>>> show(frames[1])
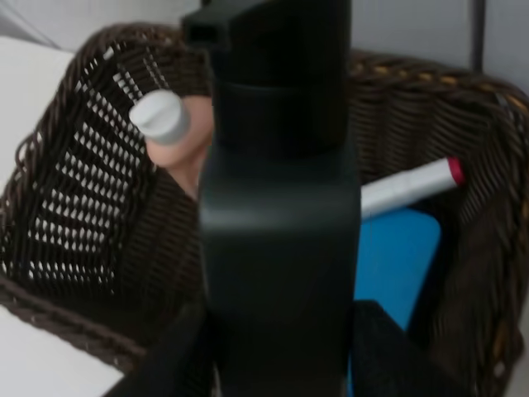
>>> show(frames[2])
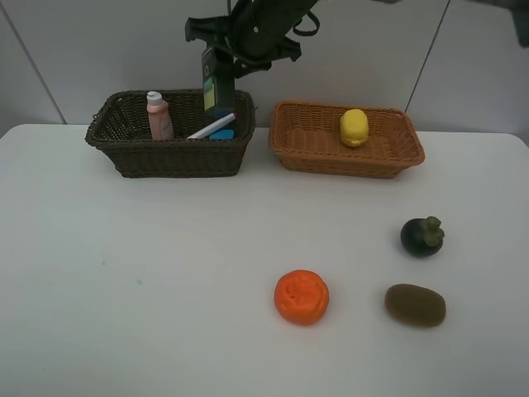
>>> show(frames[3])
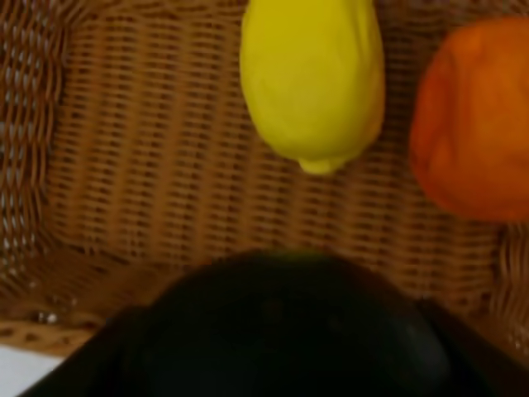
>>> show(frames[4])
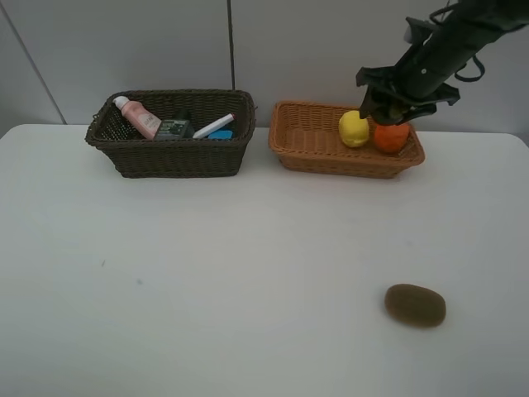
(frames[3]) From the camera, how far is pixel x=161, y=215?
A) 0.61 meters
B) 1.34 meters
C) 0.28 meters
C) 0.28 meters

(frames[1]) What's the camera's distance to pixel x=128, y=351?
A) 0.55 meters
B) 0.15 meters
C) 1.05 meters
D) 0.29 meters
D) 0.29 meters

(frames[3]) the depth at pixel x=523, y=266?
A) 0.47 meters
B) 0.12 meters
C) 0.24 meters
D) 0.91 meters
C) 0.24 meters

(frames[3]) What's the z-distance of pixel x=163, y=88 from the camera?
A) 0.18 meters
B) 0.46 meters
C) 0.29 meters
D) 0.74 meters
C) 0.29 meters

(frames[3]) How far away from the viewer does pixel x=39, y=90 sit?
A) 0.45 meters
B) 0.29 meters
B) 0.29 meters

